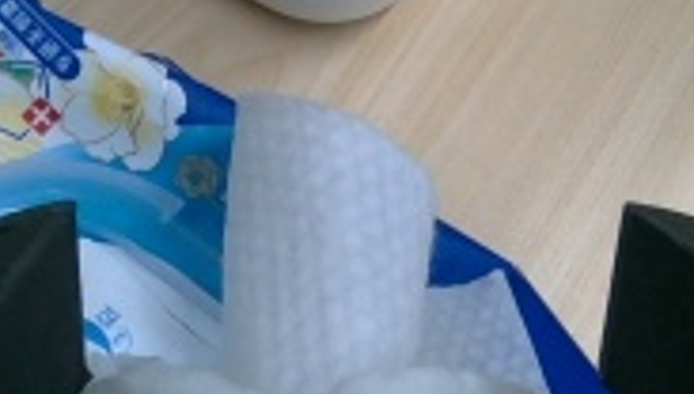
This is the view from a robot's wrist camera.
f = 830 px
[INFO] farther of pixel column 498, row 13 and pixel column 9, row 111: Pixel column 498, row 13
[INFO] point-to-point distance pixel column 115, row 96–pixel column 593, row 13: 16 cm
[INFO] d(pixel column 9, row 111, pixel column 536, row 81): 15 cm
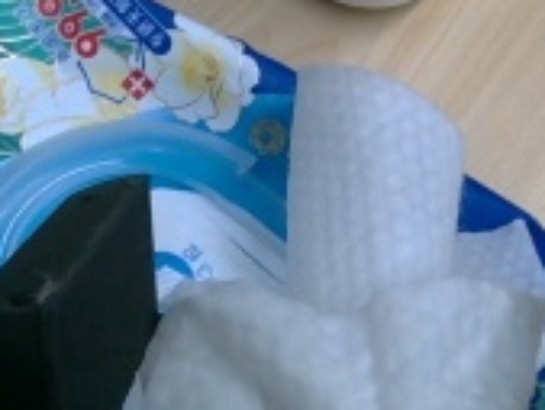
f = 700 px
[INFO] farther of pixel column 159, row 30 and pixel column 330, row 389: Pixel column 159, row 30
[INFO] point-to-point distance pixel column 482, row 27–pixel column 330, row 389: 18 cm
[INFO] d(pixel column 159, row 30, pixel column 324, row 130): 5 cm
